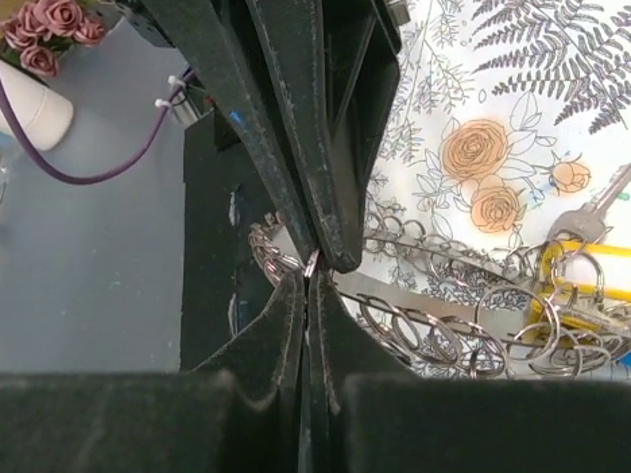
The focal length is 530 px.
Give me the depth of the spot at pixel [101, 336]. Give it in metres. 0.458 metres.
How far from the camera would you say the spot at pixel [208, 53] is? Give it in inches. 5.4 inches.
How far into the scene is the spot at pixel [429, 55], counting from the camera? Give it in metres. 0.347 metres.
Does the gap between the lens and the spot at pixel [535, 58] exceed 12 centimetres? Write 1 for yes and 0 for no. 1
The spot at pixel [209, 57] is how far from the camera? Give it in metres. 0.137 metres.
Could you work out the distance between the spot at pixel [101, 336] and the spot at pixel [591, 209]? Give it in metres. 0.390 metres.
